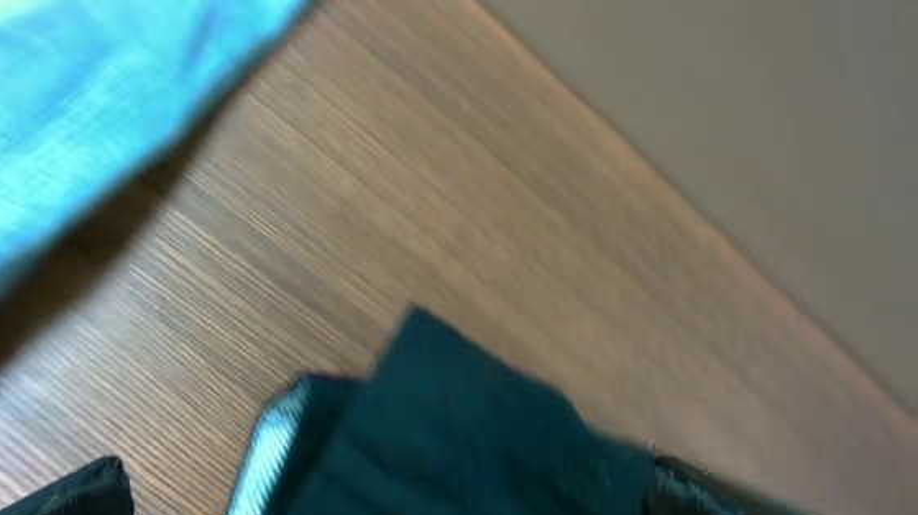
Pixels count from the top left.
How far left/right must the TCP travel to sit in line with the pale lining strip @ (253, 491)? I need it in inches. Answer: Left by 1.9 in
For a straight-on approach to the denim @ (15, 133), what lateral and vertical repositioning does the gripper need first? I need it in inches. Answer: Left by 4.8 in / up by 1.7 in
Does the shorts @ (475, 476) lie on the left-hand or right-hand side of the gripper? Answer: Right
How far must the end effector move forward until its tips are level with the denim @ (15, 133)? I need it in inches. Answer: 4.2 in
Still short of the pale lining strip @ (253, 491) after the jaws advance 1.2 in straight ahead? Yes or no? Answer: Yes
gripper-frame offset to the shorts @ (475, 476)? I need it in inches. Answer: Right by 1.4 in / down by 3.6 in / forward by 3.7 in
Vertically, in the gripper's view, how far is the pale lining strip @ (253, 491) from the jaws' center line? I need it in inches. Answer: Down by 2.7 in
